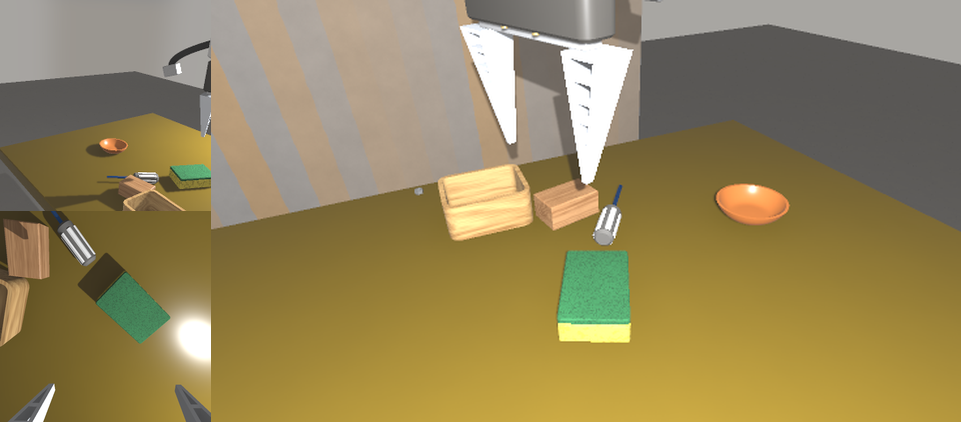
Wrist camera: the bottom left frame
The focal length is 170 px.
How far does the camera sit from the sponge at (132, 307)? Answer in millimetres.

219 millimetres

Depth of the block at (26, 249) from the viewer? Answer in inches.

7.8 inches

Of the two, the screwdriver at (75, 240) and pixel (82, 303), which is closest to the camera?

The screwdriver at (75, 240)

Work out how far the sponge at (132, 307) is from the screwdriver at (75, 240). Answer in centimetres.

10.9 centimetres

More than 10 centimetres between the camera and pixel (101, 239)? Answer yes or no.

Yes

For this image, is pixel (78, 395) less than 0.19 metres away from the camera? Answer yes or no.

No

